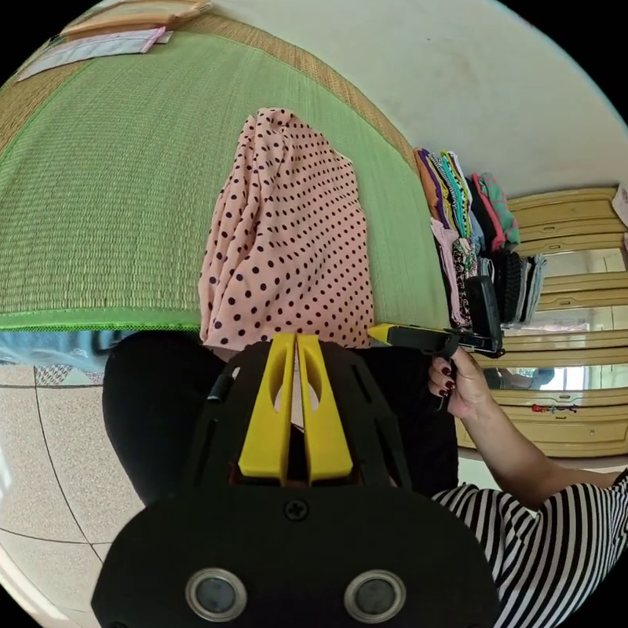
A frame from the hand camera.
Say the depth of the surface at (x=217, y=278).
about 20.3 cm
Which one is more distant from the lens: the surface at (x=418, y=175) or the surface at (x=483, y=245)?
the surface at (x=483, y=245)
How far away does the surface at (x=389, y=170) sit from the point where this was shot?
about 64.1 cm
